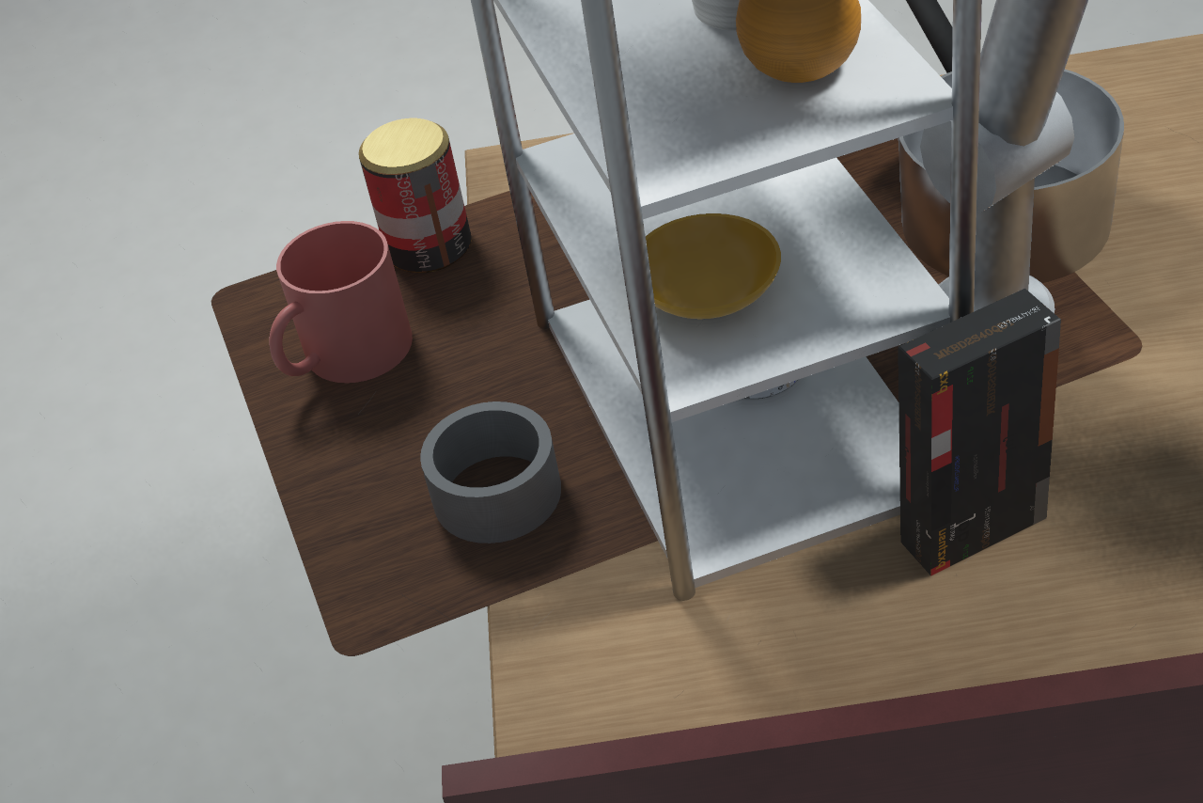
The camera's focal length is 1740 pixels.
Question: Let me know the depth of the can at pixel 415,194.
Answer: roughly 139 cm

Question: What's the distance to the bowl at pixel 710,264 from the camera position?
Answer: roughly 114 cm

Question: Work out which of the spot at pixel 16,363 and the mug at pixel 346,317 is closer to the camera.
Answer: the mug at pixel 346,317

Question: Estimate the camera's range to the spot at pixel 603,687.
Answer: roughly 112 cm

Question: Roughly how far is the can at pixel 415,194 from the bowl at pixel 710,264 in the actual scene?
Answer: roughly 34 cm

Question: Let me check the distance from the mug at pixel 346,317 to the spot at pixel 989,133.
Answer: roughly 49 cm

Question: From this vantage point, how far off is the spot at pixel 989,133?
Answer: roughly 114 cm

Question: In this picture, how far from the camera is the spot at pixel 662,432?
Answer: roughly 105 cm

